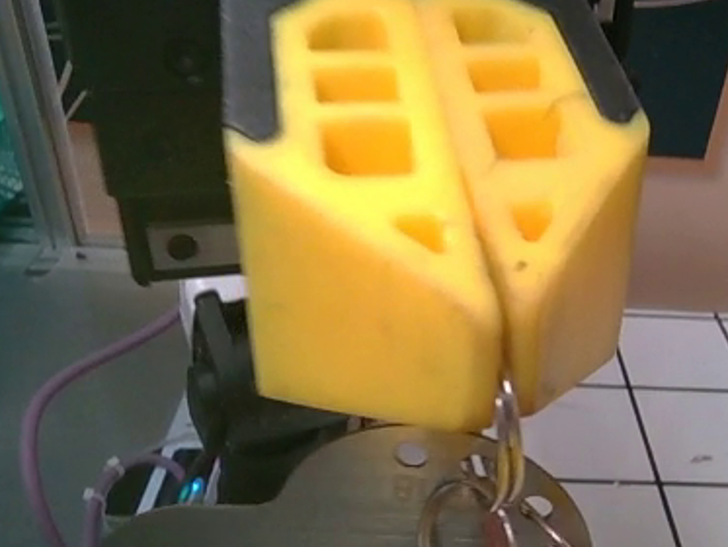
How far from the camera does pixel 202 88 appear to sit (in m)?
0.137

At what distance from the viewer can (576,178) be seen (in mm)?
84

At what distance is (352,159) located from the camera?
9.2cm

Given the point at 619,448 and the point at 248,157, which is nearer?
the point at 248,157

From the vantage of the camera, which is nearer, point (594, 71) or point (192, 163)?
point (594, 71)

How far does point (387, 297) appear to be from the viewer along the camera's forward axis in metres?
0.078

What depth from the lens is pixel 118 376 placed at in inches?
22.93

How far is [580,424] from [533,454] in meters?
0.049

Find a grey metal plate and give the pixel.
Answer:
(266, 520)

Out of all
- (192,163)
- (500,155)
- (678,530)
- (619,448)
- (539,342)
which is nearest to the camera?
(539,342)

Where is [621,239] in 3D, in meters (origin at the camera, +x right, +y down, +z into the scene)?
(0.031, -0.004, 0.090)

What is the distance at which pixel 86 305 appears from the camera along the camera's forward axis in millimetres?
662

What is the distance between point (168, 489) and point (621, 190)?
45.4 cm

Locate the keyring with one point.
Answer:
[504, 436]

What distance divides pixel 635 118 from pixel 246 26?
0.051m

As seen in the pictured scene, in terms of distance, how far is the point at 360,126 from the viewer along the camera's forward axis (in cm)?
9.1

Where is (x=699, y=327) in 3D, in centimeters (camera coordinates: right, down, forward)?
(29.0, 4.6, 63.8)

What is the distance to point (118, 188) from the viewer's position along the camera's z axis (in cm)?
14.4

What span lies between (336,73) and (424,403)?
4.3cm
